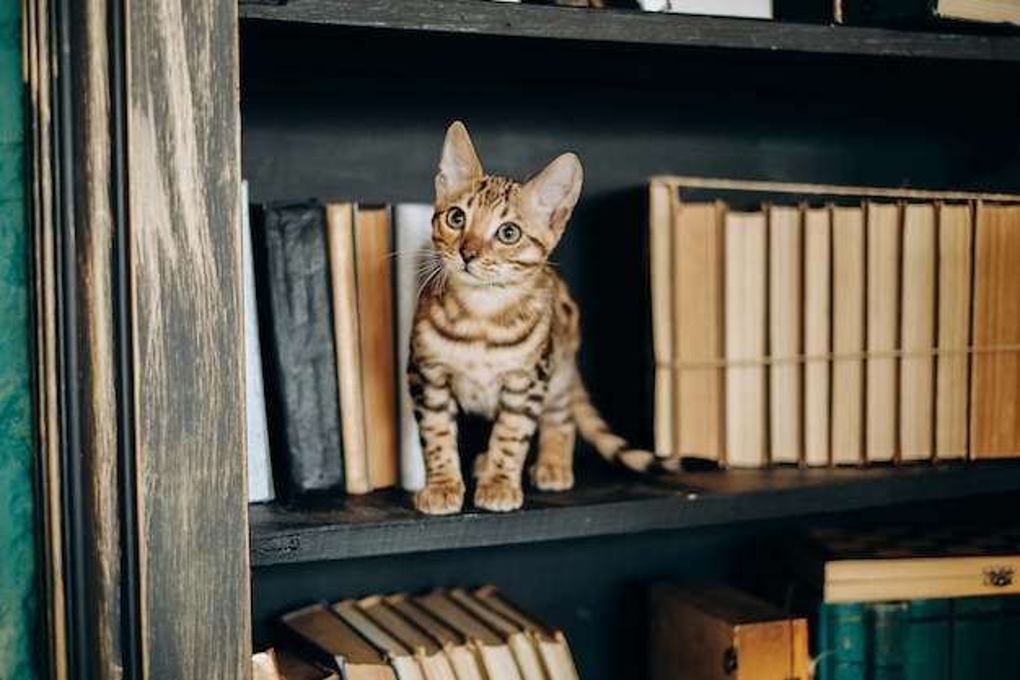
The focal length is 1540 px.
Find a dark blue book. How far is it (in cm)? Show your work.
Location: (297, 344)
Edges: (287, 204), (310, 488)
Span in pixels = sqrt((310 - 287)^2 + (488 - 204)^2) = 285 px
Actual span ≈ 19.8 cm
Depth = focal length * actual span / span in pixels = 1540 * 19.8 / 285 = 107.0 cm
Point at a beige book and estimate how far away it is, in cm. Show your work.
Location: (349, 343)
Edges: (339, 203), (359, 493)
Span in pixels = sqrt((359 - 339)^2 + (493 - 203)^2) = 291 px
Actual span ≈ 20.4 cm
Depth = focal length * actual span / span in pixels = 1540 * 20.4 / 291 = 108.0 cm
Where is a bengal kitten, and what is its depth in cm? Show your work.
Location: (499, 336)
Edges: (457, 121), (509, 509)
Span in pixels = sqrt((509 - 457)^2 + (509 - 121)^2) = 391 px
Actual span ≈ 27.8 cm
Depth = focal length * actual span / span in pixels = 1540 * 27.8 / 391 = 109.5 cm
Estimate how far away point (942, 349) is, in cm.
116.1
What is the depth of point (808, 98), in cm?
130.5
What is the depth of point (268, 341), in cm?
106.8
